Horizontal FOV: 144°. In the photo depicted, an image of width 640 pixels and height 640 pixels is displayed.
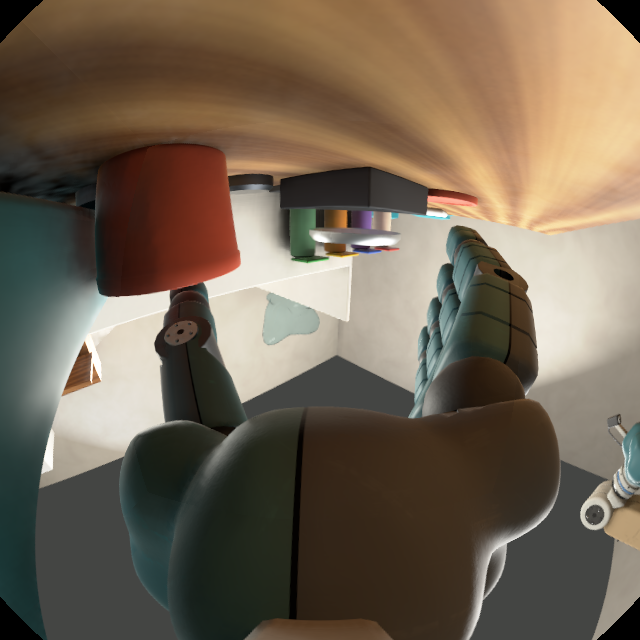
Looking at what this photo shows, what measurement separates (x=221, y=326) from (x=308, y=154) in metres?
2.17

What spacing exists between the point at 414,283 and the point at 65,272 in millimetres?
2533

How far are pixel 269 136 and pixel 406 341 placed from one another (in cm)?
270.4

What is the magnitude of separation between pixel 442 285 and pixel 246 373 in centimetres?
252.0

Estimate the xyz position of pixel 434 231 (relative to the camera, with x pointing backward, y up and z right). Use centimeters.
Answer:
(-204.5, 79.7, 103.1)

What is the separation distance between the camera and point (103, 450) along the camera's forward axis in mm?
1474

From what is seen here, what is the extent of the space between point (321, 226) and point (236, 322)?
2000 mm

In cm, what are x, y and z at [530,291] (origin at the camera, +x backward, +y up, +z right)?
(-155.2, 22.9, 169.3)

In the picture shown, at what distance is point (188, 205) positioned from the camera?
0.09 meters

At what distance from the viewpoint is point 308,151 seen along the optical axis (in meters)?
0.12

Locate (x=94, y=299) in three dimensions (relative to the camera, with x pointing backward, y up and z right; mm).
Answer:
(-96, 11, -118)

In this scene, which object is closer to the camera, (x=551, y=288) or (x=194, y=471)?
(x=194, y=471)

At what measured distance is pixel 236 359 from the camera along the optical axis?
2.33 metres

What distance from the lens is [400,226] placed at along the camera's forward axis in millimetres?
2277

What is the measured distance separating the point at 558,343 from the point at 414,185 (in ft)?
7.42

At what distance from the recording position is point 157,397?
5.964ft

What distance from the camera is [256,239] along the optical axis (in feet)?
1.00

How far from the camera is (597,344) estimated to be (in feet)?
3.78

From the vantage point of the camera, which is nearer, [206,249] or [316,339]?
[206,249]

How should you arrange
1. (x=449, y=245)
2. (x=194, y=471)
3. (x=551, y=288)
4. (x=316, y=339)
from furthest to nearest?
1. (x=316, y=339)
2. (x=551, y=288)
3. (x=449, y=245)
4. (x=194, y=471)

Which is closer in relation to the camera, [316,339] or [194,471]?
[194,471]

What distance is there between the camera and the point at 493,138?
0.06m

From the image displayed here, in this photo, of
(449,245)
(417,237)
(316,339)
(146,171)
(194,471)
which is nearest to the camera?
(194,471)
